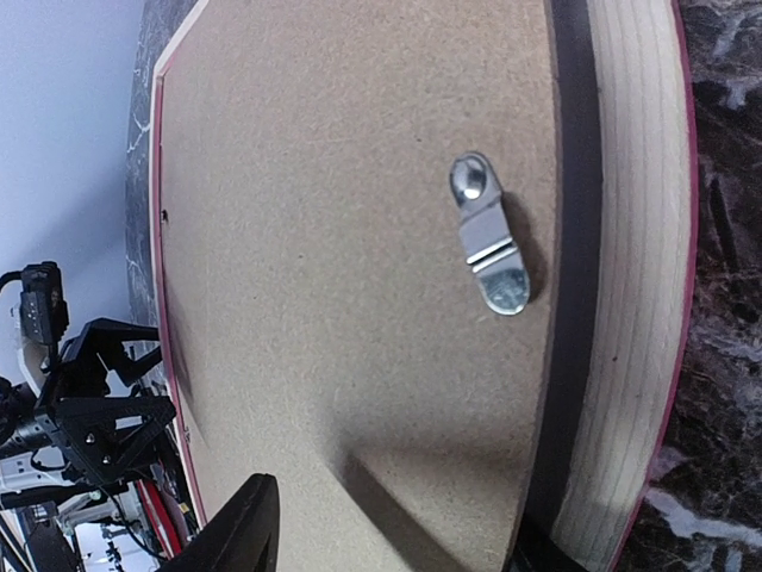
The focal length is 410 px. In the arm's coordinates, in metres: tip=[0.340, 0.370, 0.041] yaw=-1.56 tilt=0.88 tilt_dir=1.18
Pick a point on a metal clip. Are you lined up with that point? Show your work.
Metal clip: pixel (493, 256)
Where the gripper would land if lowered vertically: (389, 484)
Gap right in the image ~ 0.029 m
Gap up in the image ~ 0.060 m
Image right, in the arm's axes = (cos(yaw), sin(yaw)) = (cos(-1.56), sin(-1.56)) = (0.011, -1.000)
Image up, in the arm's axes = (-sin(yaw), cos(yaw)) = (1.000, 0.011)
Move = gap right * image right + gap up * image up = 0.029 * (0.011, -1.000) + 0.060 * (1.000, 0.011) = (0.060, -0.028) m
Goal = tip + move = (0.340, 0.370) + (0.060, -0.028) = (0.400, 0.342) m
Distance to move = sqrt(0.060**2 + (-0.028)**2) = 0.066 m
Lined up (within 0.02 m)? 0.066 >= 0.02, so no
